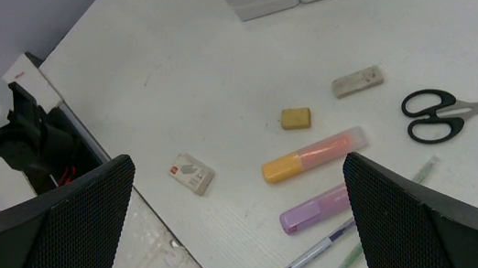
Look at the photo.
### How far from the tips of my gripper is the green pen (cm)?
25.7

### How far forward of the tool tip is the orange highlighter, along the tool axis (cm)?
13.0

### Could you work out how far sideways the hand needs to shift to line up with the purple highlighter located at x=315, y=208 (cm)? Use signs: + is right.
+7.6

